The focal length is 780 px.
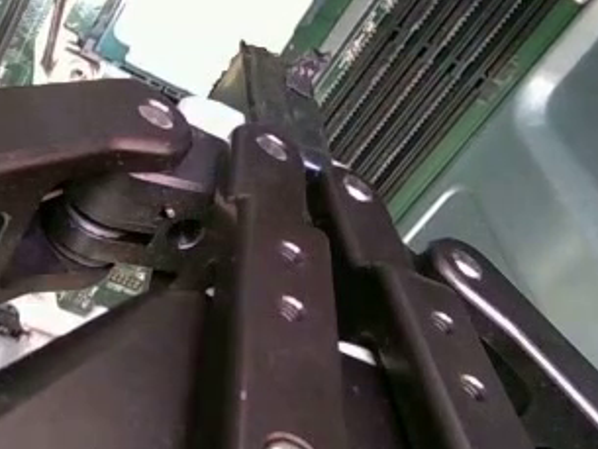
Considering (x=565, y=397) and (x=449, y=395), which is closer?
(x=449, y=395)

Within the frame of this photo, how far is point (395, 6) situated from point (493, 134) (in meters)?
0.05

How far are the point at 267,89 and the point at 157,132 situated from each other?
0.05 meters

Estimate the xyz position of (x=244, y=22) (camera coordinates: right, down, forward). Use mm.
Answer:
(-14, -53, 202)

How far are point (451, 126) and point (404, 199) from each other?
2.8 cm

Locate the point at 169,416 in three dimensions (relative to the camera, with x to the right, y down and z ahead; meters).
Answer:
(-0.012, 0.018, 0.073)

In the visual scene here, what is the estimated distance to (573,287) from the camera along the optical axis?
0.629ft

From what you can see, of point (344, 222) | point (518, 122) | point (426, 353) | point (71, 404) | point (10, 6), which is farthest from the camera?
point (518, 122)

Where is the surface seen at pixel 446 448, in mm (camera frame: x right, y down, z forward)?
(14, 22, 81)

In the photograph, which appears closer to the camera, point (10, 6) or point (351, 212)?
point (351, 212)

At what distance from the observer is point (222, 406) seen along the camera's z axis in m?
0.07

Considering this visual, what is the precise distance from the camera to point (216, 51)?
206 mm

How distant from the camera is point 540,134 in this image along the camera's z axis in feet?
0.73

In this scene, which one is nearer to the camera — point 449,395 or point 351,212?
point 449,395

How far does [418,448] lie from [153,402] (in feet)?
0.10

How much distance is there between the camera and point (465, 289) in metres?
0.12

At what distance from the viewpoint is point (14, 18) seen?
19.9cm

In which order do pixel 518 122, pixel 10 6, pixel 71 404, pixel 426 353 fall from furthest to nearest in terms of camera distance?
pixel 518 122 > pixel 10 6 > pixel 426 353 > pixel 71 404

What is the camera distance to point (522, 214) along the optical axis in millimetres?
215

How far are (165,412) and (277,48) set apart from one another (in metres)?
0.15

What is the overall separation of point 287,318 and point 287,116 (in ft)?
0.21

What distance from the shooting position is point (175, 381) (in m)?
0.08

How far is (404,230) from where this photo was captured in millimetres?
257
